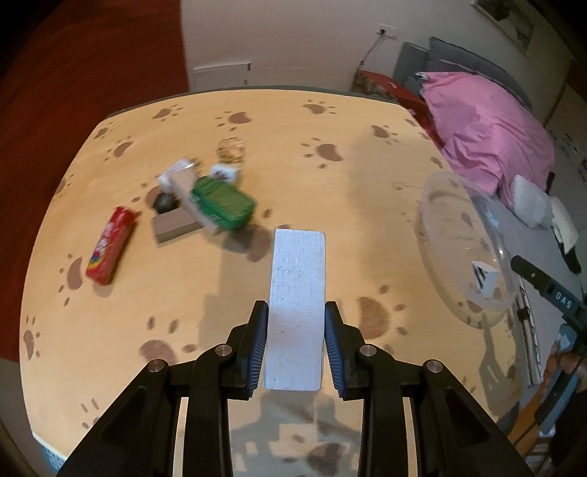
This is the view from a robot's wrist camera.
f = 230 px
The range from the camera to pixel 329,73 is 126.8 centimetres.
The z-distance from the camera to pixel 409,223 is 26.8 centimetres.
The photo places pixel 339,382 at a depth of 7.0 centimetres.
By my estimate, pixel 349,69 is 123.8 centimetres from the camera.
The distance from the camera to pixel 357,392 is 6.3 centimetres.
Pixel 115,276 is at a depth of 19.3 centimetres.
The estimated depth of pixel 469,276 from the camera is 24.3 centimetres.
